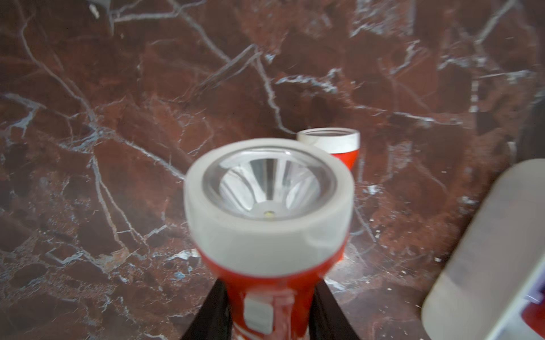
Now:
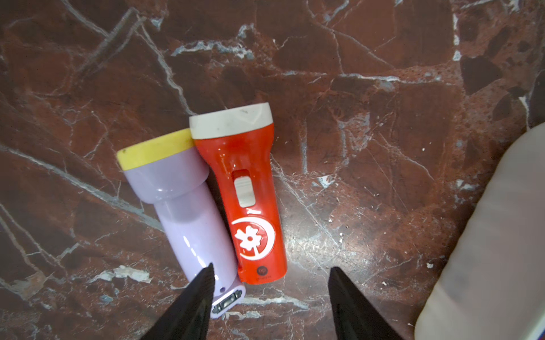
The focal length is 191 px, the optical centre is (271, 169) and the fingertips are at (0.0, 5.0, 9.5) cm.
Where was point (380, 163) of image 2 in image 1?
[413, 179]
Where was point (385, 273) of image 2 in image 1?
[405, 264]
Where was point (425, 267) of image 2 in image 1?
[434, 260]
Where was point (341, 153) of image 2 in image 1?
[387, 169]
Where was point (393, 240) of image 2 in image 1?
[414, 238]
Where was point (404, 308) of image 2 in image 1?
[415, 292]
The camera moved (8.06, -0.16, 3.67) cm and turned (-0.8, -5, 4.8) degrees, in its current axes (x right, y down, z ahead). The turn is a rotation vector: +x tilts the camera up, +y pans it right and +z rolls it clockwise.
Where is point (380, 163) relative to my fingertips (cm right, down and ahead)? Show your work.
In image 1: (413, 179)
Lens distortion: small
With the camera's turn undone = (413, 179) rotated by (0.8, 5, -4.8) degrees = (441, 163)
Disparity in x = 441 − 380 = 61 px
Pixels from centre = 441 − 271 = 170 px
Depth = (focal length × move right − pixels from centre × move ahead) ÷ disparity = (191 × 8.06 − 170 × 3.67) ÷ 61 = (1539.46 − 623.9) ÷ 61 = 915.56 ÷ 61 = 15.0 cm
Right of the camera = (x − centre x) × depth ÷ focal length = (380 − 271) × 15.0 ÷ 191 = 8.6 cm
Down from the camera = (y − centre y) × depth ÷ focal length = (163 − 169) × 15.0 ÷ 191 = -0.5 cm
From the fingertips = (right, down, depth) − fingertips = (8.6, -0.5, 15.0) − (0.0, 5.0, 9.5) = (8.6, -5.5, 5.5) cm
Between the fingers? no
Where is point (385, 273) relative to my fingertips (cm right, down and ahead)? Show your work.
In image 1: (405, 264)
Lens distortion: small
With the camera's turn undone = (405, 264) rotated by (0.8, 5, -4.8) degrees = (439, 254)
Disparity in x = 439 − 385 = 54 px
Pixels from centre = 439 − 271 = 168 px
Depth = (focal length × move right − pixels from centre × move ahead) ÷ disparity = (191 × 8.06 − 168 × 3.67) ÷ 54 = (1539.46 − 616.56) ÷ 54 = 922.9 ÷ 54 = 17.1 cm
Right of the camera ≈ 10.3 cm
Down from the camera ≈ 8.8 cm
From the fingertips = (right, down, depth) − fingertips = (10.3, 8.8, 17.1) − (0.0, 5.0, 9.5) = (10.3, 3.8, 7.6) cm
Between the fingers? no
